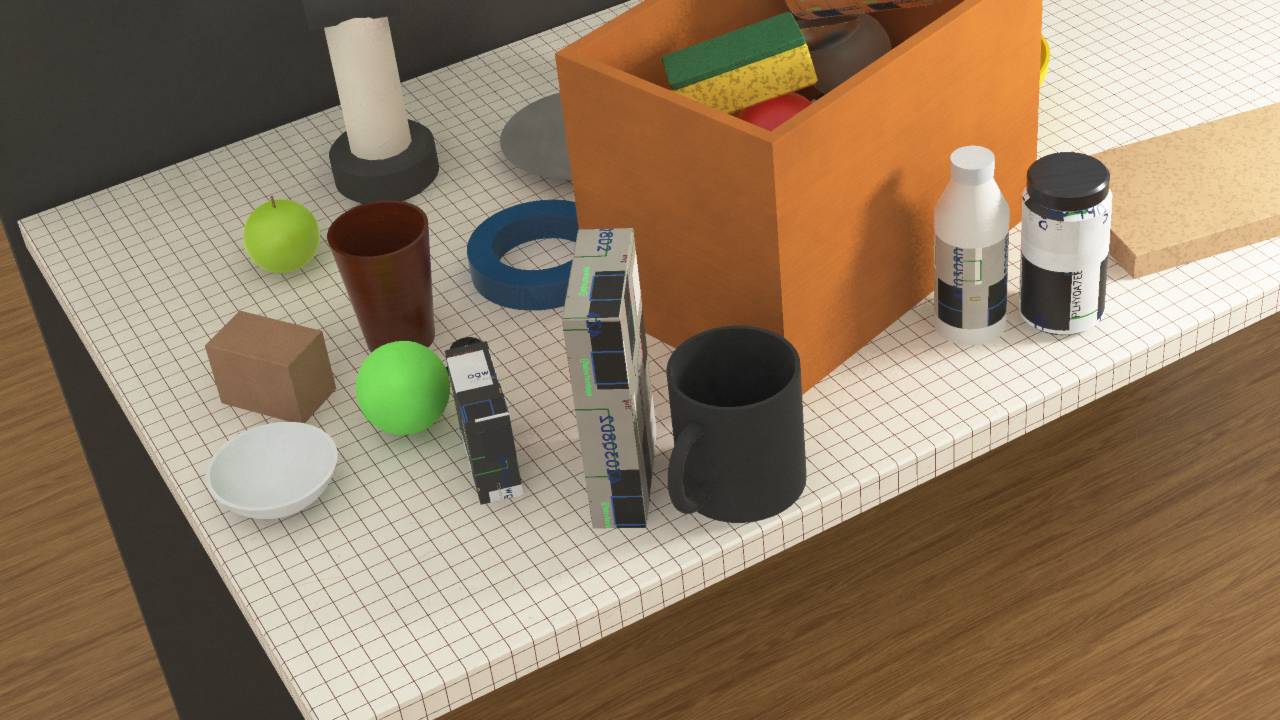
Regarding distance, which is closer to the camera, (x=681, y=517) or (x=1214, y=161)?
(x=681, y=517)

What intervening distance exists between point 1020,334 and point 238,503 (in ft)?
1.873

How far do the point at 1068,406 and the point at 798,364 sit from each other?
0.240m

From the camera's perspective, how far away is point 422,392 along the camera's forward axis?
1369 mm

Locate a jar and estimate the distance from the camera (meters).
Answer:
(1065,243), 1.370 meters

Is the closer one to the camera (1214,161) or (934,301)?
(934,301)

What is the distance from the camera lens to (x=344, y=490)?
4.490ft

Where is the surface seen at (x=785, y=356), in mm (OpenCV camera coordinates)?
(96, -2, 1300)

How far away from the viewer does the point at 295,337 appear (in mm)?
1419

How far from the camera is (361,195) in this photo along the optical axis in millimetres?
1640

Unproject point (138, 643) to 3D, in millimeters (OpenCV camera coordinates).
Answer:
(-583, 330, 2289)

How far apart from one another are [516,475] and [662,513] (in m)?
0.103

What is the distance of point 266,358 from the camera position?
4.601 feet

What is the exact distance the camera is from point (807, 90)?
1.596 m

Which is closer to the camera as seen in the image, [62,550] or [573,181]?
[573,181]

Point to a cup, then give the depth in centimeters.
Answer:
(390, 279), 142.3 centimeters

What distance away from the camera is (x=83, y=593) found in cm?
236.4

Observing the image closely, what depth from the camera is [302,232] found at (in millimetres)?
1552

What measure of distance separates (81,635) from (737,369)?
1.254 metres
